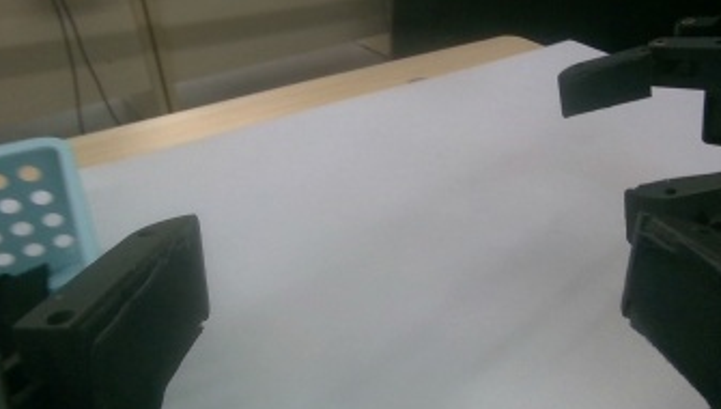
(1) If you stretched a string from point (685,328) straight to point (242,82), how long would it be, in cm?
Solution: 208.9 centimeters
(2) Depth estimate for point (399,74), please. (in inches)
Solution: 23.2 inches
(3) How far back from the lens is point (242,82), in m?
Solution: 2.015 meters
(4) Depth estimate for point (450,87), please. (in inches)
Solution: 20.3 inches
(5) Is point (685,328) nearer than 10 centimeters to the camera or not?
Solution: yep
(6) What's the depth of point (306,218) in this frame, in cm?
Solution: 33.5 centimeters
